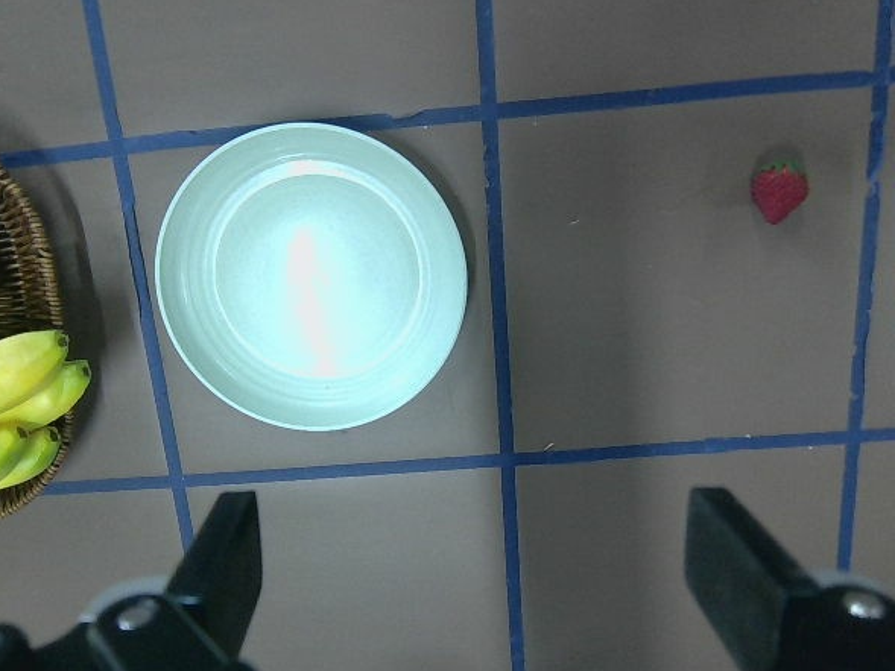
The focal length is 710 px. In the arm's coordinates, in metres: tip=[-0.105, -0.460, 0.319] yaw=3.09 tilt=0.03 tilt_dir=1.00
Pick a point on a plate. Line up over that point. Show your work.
Plate: pixel (312, 261)
Spot straight below the gripper: (457, 283)
Gap right in the image: about -0.093 m
Gap up in the image: about 0.014 m
Image right, in the arm's axes = (cos(yaw), sin(yaw)) = (cos(3.09), sin(3.09)) = (-0.999, 0.052)
Image up, in the arm's axes = (-sin(yaw), cos(yaw)) = (-0.052, -0.999)
Move = gap right * image right + gap up * image up = -0.093 * (-0.999, 0.052) + 0.014 * (-0.052, -0.999) = (0.092, -0.019) m
Goal = tip + move = (-0.105, -0.460) + (0.092, -0.019) = (-0.013, -0.479) m
Length of the move = sqrt(0.092^2 + (-0.019)^2) = 0.094 m
Lined up before moving (within 0.02 m)? 0.094 >= 0.02, so no
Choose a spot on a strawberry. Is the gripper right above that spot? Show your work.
Strawberry: pixel (778, 189)
Spot straight below the gripper: (457, 283)
Gap right in the image: about 0.191 m
Gap up in the image: about 0.056 m
Image right, in the arm's axes = (cos(yaw), sin(yaw)) = (cos(3.09), sin(3.09)) = (-0.999, 0.052)
Image up, in the arm's axes = (-sin(yaw), cos(yaw)) = (-0.052, -0.999)
Move = gap right * image right + gap up * image up = 0.191 * (-0.999, 0.052) + 0.056 * (-0.052, -0.999) = (-0.194, -0.046) m
Goal = tip + move = (-0.105, -0.460) + (-0.194, -0.046) = (-0.299, -0.506) m
Length of the move = sqrt((-0.194)^2 + (-0.046)^2) = 0.199 m
Lined up (within 0.02 m)? 0.199 >= 0.02, so no
